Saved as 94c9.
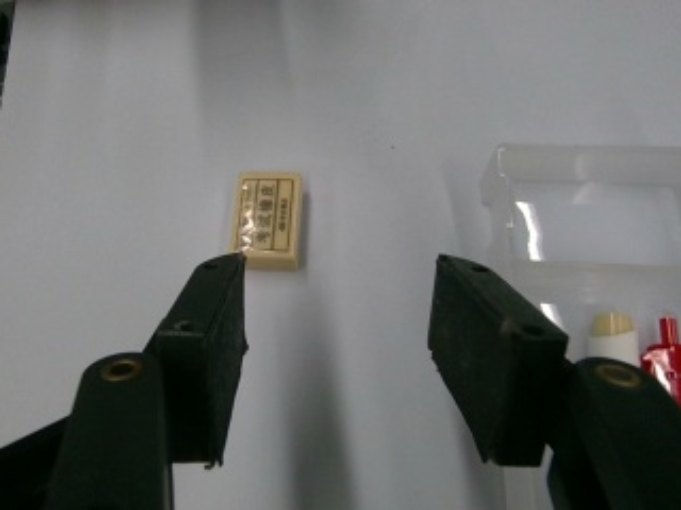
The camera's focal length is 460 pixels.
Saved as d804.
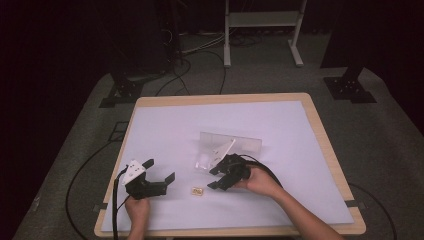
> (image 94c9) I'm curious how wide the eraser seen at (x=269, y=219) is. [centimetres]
2.3 cm
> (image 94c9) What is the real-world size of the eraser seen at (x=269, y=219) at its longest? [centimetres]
3.4 cm
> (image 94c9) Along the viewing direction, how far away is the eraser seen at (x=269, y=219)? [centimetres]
15.7 cm
